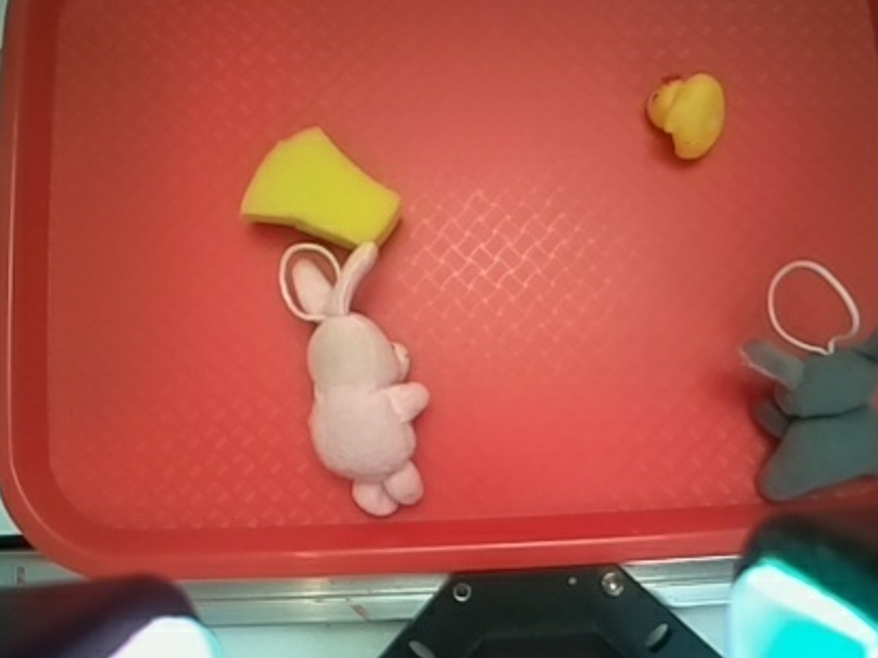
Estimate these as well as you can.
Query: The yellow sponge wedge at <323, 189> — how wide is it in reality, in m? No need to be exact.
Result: That'd be about 0.04 m.
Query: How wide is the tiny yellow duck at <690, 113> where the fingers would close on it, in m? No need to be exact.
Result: I'd estimate 0.03 m.
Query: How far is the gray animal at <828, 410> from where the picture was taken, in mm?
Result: I'd estimate 264 mm.
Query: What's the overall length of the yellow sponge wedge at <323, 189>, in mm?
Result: 59 mm.
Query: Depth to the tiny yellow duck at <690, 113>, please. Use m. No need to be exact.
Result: It's about 0.28 m away.
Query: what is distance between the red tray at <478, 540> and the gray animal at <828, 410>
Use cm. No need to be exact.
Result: Somewhere around 14 cm.
